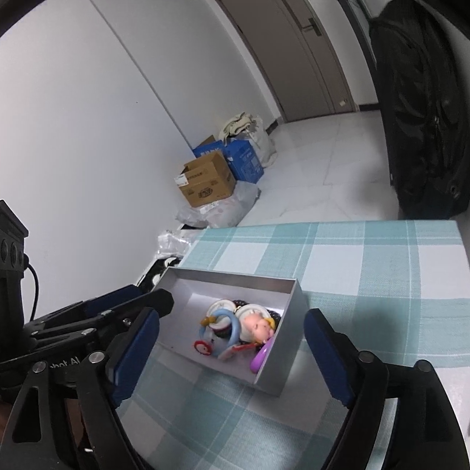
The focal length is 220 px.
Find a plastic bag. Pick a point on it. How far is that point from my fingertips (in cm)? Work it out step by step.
Where the fingertips would meet: at (234, 312), depth ≈ 12.9 cm
Plastic bag: at (225, 213), depth ≈ 111.5 cm
Forward = object depth − fingertip depth = 111.5 − 12.9 = 98.6 cm
Right of the fingertips ≈ -3.7 cm
Down from the fingertips ≈ -22.6 cm
Distance = √(forward² + right² + down²) = √(98.6² + (-3.7)² + (-22.6)²) = 101.2 cm
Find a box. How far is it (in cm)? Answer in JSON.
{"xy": [195, 289], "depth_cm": 30.9}
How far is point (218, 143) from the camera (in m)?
1.20
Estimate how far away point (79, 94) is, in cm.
69.1
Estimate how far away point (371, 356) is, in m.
0.07
